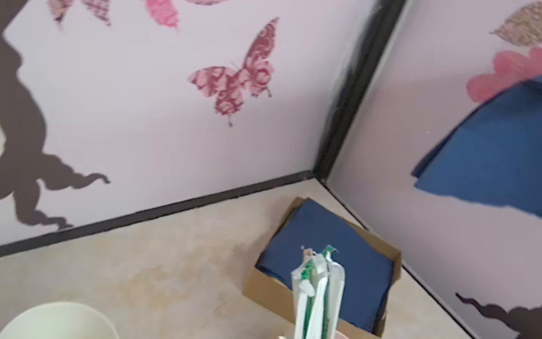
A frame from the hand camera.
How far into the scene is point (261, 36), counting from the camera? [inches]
30.2 inches or so.

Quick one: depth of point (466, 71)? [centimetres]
The depth is 79.4 centimetres.

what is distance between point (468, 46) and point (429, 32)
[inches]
About 3.0 inches, straight-line.

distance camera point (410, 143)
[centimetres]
The camera is 88.9 centimetres from point (410, 143).

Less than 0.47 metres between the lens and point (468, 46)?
No

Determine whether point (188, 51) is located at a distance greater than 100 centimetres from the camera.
No

